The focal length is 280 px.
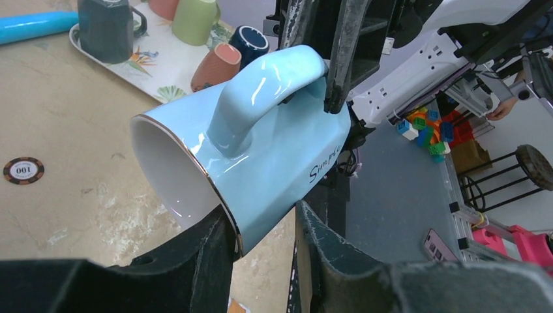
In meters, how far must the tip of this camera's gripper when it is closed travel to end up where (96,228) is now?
0.341

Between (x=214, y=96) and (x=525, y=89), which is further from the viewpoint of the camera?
(x=525, y=89)

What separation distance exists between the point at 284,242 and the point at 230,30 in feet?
1.813

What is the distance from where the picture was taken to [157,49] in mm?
571

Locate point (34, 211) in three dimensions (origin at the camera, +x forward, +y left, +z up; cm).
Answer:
(35.3, 31.4, -6.7)

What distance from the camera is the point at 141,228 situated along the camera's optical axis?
1.326ft

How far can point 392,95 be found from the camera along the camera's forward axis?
1.673ft

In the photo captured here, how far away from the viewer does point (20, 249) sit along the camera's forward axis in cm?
33.0

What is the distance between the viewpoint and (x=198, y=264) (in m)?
0.076

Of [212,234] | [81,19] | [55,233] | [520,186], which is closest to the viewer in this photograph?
[212,234]

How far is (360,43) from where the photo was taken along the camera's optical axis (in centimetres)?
14.8

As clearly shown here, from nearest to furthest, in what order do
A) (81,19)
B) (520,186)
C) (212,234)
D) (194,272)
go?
(194,272), (212,234), (81,19), (520,186)

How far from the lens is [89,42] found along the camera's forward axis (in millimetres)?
466

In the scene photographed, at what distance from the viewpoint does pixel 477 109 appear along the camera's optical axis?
4.261 ft

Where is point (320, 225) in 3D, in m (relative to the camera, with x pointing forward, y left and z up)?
(0.103, -0.014, -0.025)

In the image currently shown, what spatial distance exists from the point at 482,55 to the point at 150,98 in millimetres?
553

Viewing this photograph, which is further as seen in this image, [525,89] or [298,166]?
[525,89]

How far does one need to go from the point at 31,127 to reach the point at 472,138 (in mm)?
3018

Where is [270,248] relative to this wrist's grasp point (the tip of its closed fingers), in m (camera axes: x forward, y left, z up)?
(0.343, 0.010, -0.133)

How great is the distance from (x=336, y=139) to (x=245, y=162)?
5.9 cm

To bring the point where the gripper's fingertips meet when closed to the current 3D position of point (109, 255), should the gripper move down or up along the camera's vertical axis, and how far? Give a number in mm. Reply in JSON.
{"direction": "down", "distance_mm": 104}

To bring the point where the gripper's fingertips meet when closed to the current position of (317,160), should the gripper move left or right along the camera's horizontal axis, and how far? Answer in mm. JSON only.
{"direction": "right", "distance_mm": 26}

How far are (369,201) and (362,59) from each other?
562mm

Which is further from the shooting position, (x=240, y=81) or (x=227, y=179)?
(x=227, y=179)

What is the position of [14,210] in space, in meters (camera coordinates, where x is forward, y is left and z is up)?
(0.344, 0.330, -0.064)

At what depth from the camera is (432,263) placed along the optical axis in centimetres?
3.3

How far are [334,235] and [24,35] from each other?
58.4cm
